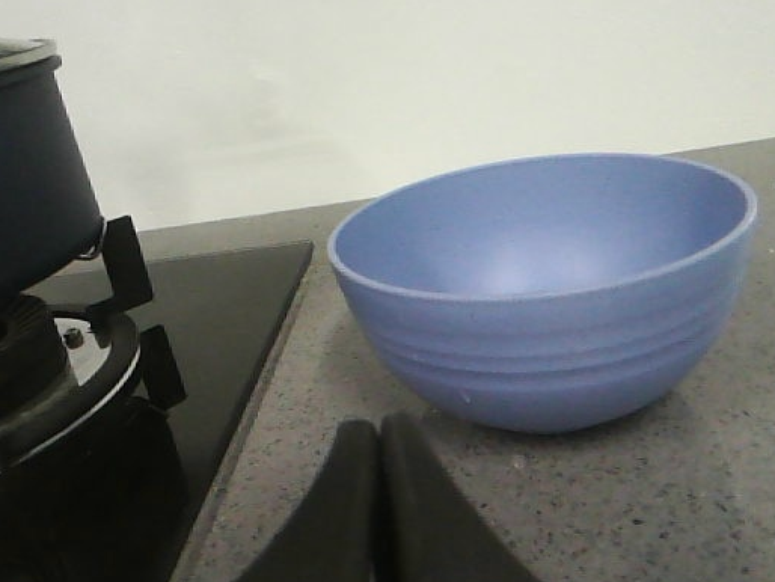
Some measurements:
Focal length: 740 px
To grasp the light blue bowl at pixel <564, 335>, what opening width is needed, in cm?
12 centimetres
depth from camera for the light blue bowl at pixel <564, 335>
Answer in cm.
21 centimetres
